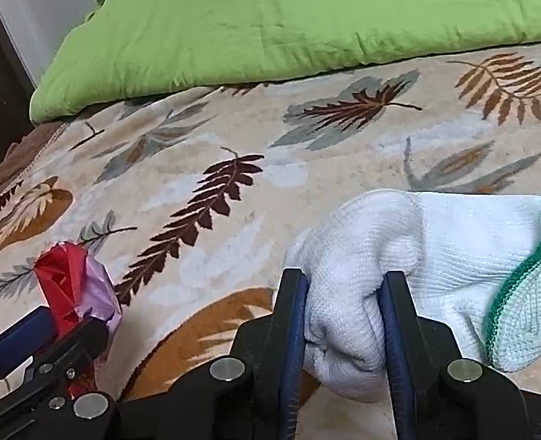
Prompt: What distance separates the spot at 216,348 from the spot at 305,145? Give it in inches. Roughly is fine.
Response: 9 in

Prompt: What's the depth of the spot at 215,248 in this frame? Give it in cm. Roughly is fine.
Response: 35 cm

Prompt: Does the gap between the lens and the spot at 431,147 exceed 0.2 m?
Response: Yes

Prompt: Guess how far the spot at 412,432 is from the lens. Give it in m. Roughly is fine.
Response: 0.07 m

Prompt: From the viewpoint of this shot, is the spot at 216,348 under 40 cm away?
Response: Yes

